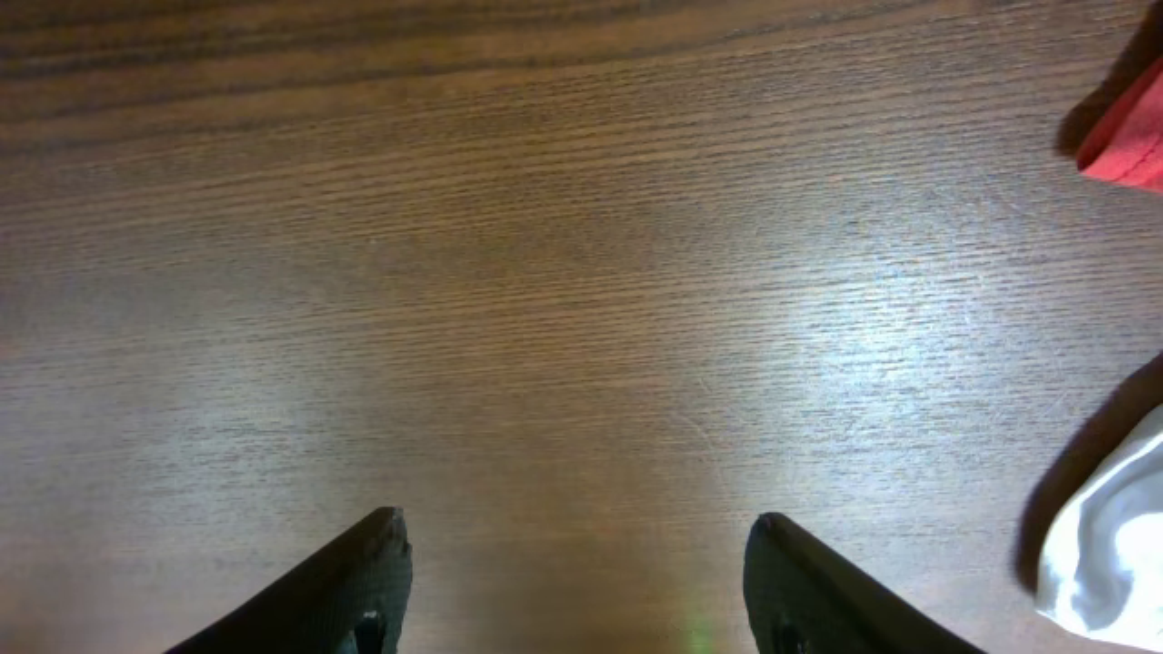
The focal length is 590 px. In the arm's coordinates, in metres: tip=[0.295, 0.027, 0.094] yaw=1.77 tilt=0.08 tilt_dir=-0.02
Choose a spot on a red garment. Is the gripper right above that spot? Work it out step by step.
Red garment: pixel (1120, 155)
Where the gripper would land: (583, 276)
Error right in the picture ≈ 0.139 m
Error up in the picture ≈ 0.043 m
Picture right, in the arm's axes = (cos(yaw), sin(yaw)) = (cos(1.77), sin(1.77)) = (-0.198, 0.980)
Picture up, in the arm's axes = (-sin(yaw), cos(yaw)) = (-0.980, -0.198)
Move = error right · picture right + error up · picture up = 0.139 · (-0.198, 0.980) + 0.043 · (-0.980, -0.198) = (-0.070, 0.128) m
New position = tip + move = (0.295, 0.027) + (-0.070, 0.128) = (0.225, 0.155) m
Length of the move = √((-0.070)² + 0.128²) = 0.146 m
Lined up (within 0.02 m)? 0.146 ≥ 0.02, so no
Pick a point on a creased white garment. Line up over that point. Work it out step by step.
Creased white garment: pixel (1100, 565)
Where the gripper would land: (583, 276)
Error right in the picture ≈ 0.198 m
Error up in the picture ≈ -0.110 m
Picture right, in the arm's axes = (cos(yaw), sin(yaw)) = (cos(1.77), sin(1.77)) = (-0.198, 0.980)
Picture up, in the arm's axes = (-sin(yaw), cos(yaw)) = (-0.980, -0.198)
Move = error right · picture right + error up · picture up = 0.198 · (-0.198, 0.980) + (-0.110) · (-0.980, -0.198) = (0.069, 0.216) m
New position = tip + move = (0.295, 0.027) + (0.069, 0.216) = (0.364, 0.243) m
Length of the move = √(0.069² + 0.216²) = 0.227 m
Already lined up (within 0.02 m)? 0.227 ≥ 0.02, so no
